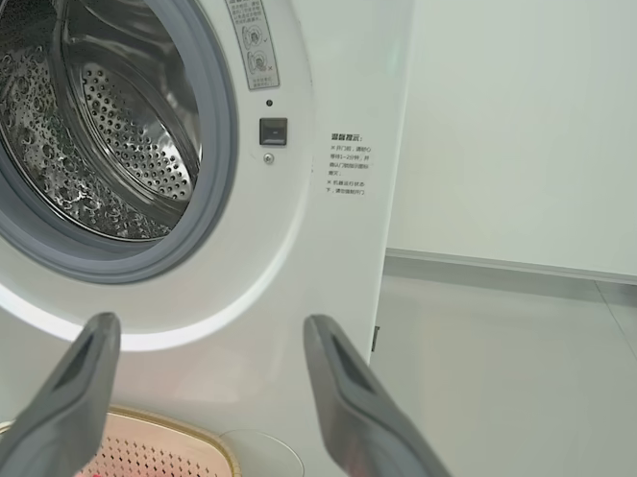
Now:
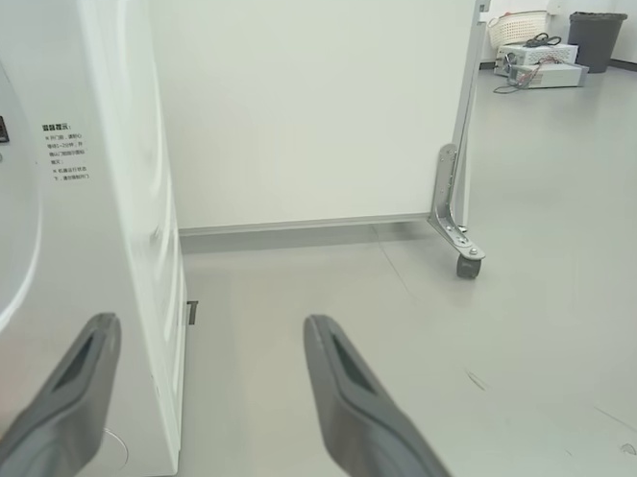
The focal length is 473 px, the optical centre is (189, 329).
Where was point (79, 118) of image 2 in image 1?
[374, 133]
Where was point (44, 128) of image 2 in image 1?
[333, 136]
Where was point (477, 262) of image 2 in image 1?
out of view
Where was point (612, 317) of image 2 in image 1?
out of view
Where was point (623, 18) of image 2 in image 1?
out of view
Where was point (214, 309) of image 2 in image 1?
[396, 340]
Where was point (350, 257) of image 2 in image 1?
[567, 314]
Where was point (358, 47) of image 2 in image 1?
out of view
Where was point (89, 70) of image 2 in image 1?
[403, 81]
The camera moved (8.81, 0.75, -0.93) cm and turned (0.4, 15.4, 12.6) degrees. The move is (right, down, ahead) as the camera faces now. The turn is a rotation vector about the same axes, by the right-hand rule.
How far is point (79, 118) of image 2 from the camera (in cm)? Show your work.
Same point in image 1: (374, 133)
Lens distortion: small
Corrected for the turn = (374, 133) rotated by (-0.4, -15.4, -12.6) degrees = (196, 127)
Shift in x = 196 - 79 = 117 px
Pixels from centre = 196 - 189 = 7 px
Depth = (focal length * move right - pixels from centre * move ahead) / shift = (473 * 8.81 - 7 * (-0.93)) / 117 = (4167.13 - (-6.51)) / 117 = 4173.64 / 117 = 35.7 cm
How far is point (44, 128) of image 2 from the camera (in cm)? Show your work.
Same point in image 1: (333, 136)
Lens distortion: small
Corrected for the turn = (333, 136) rotated by (-0.4, -15.4, -12.6) degrees = (159, 134)
Shift in x = 159 - 44 = 115 px
Pixels from centre = 159 - 189 = -30 px
Depth = (focal length * move right - pixels from centre * move ahead) / shift = (473 * 8.81 - (-30) * (-0.93)) / 115 = (4167.13 - 27.9) / 115 = 4139.23 / 115 = 36.0 cm
